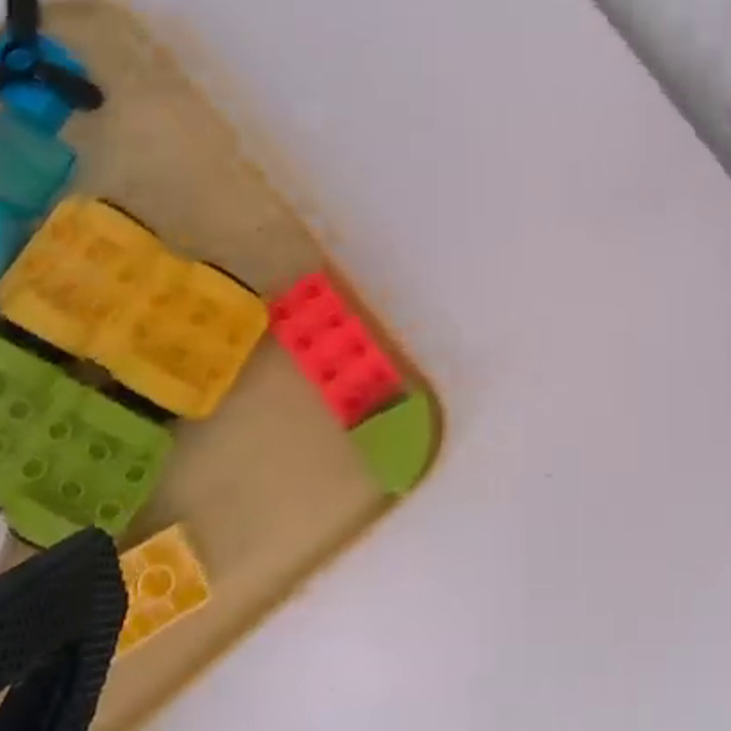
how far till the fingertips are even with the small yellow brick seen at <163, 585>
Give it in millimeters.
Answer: Only counting the approach direction, the small yellow brick seen at <163, 585> is forward of the fingertip plane by 121 mm.
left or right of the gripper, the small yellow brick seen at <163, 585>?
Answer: To grasp the small yellow brick seen at <163, 585>, the jaws have to slide left.
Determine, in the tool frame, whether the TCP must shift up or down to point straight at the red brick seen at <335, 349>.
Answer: For pointing at the red brick seen at <335, 349>, the required vertical shift in the gripper's frame is down.
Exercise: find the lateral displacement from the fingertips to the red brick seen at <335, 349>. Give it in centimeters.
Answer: For the fingers to line up with the red brick seen at <335, 349>, the hand should shift 5.2 cm to the left.
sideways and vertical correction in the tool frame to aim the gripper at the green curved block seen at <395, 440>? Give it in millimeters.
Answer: To center the green curved block seen at <395, 440> on the tool axis, the gripper moves 24 mm to the left and 101 mm down.
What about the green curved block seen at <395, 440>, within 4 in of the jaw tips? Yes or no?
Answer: no
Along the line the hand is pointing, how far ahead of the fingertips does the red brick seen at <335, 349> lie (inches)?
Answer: The fingertips would draw even with the red brick seen at <335, 349> after a forward move of 7.7 in.
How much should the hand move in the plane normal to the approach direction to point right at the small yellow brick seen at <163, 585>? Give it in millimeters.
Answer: To center the small yellow brick seen at <163, 585> on the tool axis, the gripper moves 111 mm to the left and 139 mm down.
